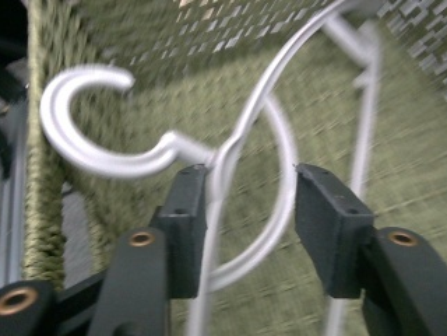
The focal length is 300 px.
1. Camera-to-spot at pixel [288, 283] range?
19.0 cm.
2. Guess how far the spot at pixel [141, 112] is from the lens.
26.6 cm.
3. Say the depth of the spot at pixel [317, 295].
18.5 cm.
